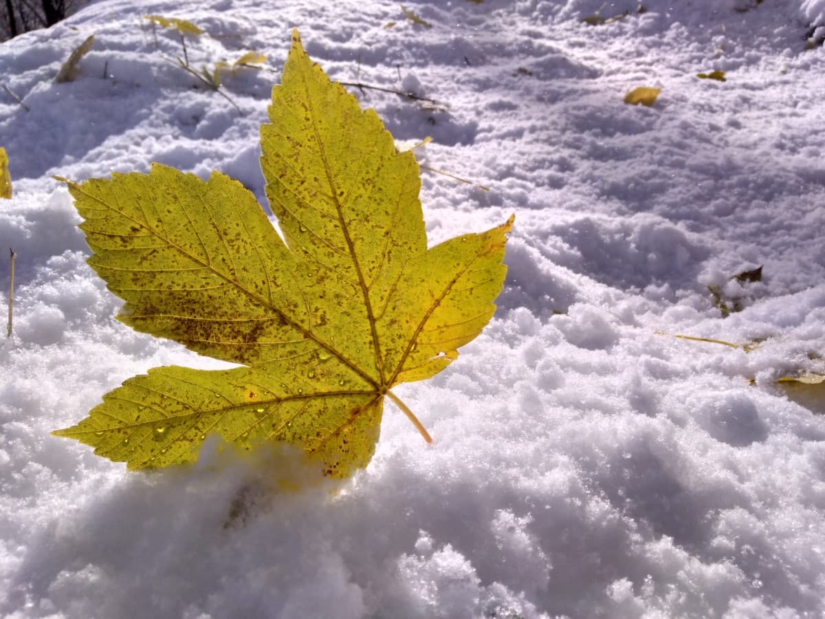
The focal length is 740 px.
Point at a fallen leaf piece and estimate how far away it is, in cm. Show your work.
Pixel: (282, 289)
Endpoints: (58, 430), (510, 219)
Span in pixels = √((510 - 58)² + (430 - 219)²) = 499 px
Actual span ≈ 11.9 cm
Depth = focal length · actual span / span in pixels = 740 · 11.9 / 499 = 17.6 cm
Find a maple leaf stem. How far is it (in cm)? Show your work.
Pixel: (410, 416)
Endpoints: (388, 391), (432, 441)
Span in pixels = √((432 - 388)² + (441 - 391)²) = 67 px
Actual span ≈ 1.7 cm
Depth = focal length · actual span / span in pixels = 740 · 1.7 / 67 = 18.8 cm
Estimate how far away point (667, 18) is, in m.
0.562
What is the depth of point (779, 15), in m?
0.525
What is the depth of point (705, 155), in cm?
38.5
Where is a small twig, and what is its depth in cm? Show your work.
Pixel: (391, 91)
Endpoints: (342, 82), (443, 104)
Span in pixels = √((443 - 342)² + (104 - 82)²) = 103 px
Actual span ≈ 6.5 cm
Depth = focal length · actual span / span in pixels = 740 · 6.5 / 103 = 46.7 cm
